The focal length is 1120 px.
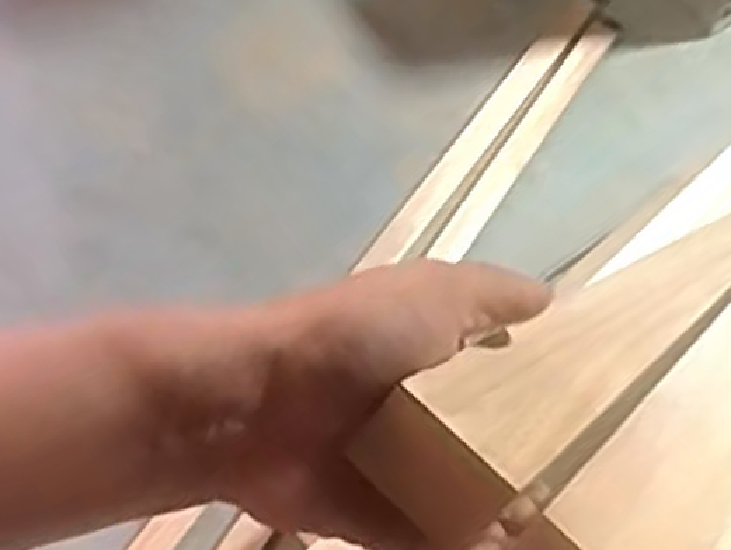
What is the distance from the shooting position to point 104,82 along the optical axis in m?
1.819

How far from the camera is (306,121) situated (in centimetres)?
179.7

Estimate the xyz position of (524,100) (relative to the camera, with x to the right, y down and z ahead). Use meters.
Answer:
(0.253, -0.281, 1.834)

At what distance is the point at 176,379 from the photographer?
31.1cm

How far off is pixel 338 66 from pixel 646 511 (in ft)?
5.216

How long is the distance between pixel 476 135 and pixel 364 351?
1483 mm

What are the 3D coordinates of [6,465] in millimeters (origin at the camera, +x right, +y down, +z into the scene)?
(-101, 54, 308)

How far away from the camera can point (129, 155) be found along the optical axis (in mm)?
1747

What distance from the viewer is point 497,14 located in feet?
6.361

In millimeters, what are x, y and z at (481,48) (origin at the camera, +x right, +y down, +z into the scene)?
(192, -377, 1892)

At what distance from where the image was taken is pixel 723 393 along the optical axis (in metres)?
0.497

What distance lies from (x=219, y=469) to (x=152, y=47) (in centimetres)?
162.3

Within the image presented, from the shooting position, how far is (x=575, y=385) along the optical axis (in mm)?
405

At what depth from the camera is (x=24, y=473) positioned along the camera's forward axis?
0.310 meters

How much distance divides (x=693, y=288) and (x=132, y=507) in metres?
0.406

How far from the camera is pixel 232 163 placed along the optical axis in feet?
5.700

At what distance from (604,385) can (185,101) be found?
1.461m
